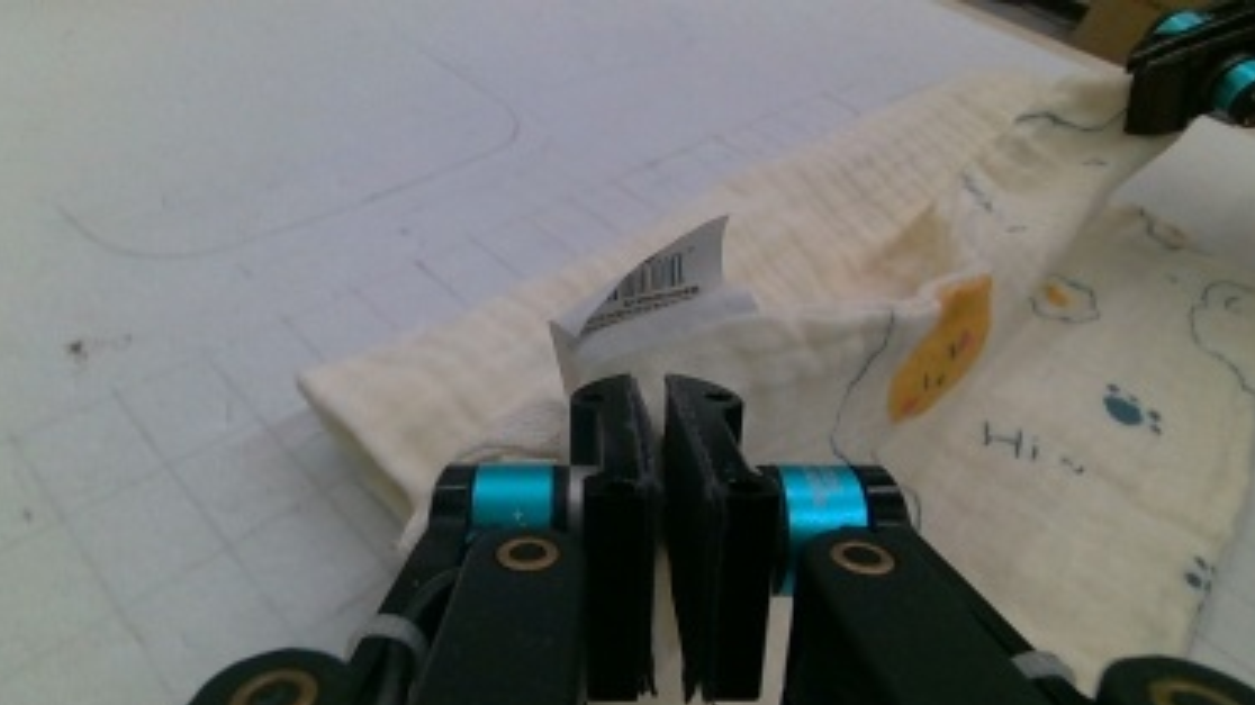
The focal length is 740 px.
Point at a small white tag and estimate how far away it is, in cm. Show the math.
Position in the image: (673, 295)
Opposite edges: (633, 272), (663, 343)
Size in the image = sqrt((663 - 633)^2 + (343 - 272)^2) = 77 px
Physical size: about 1.4 cm
Depth = focal length * physical size / size in the image = 740 * 1.4 / 77 = 13.5 cm
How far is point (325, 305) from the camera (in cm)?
18.3
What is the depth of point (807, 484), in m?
0.082
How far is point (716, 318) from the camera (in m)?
0.139
